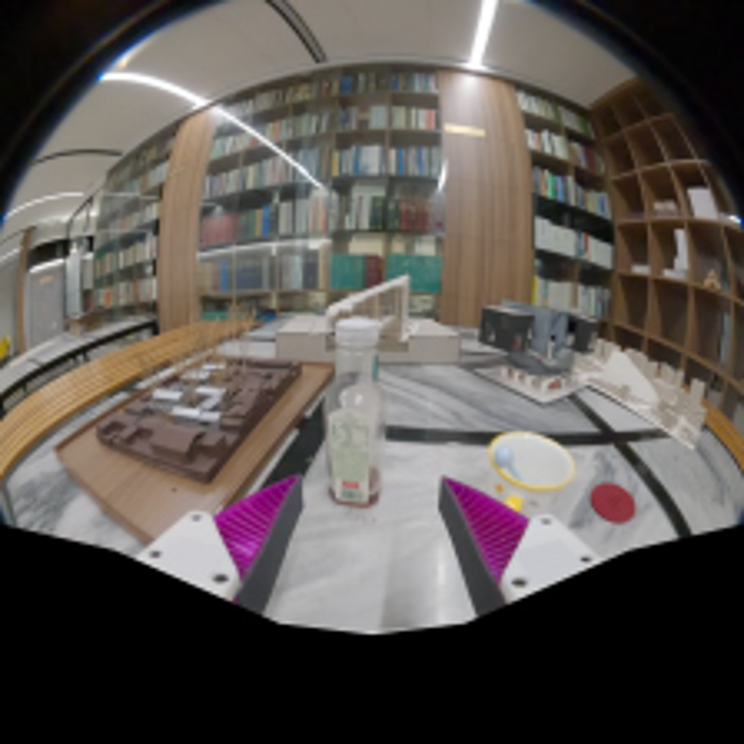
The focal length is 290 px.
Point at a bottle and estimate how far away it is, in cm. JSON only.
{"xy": [353, 420], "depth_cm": 27.7}
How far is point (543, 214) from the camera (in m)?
2.085
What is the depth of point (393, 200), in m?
1.986
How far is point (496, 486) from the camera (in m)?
0.248
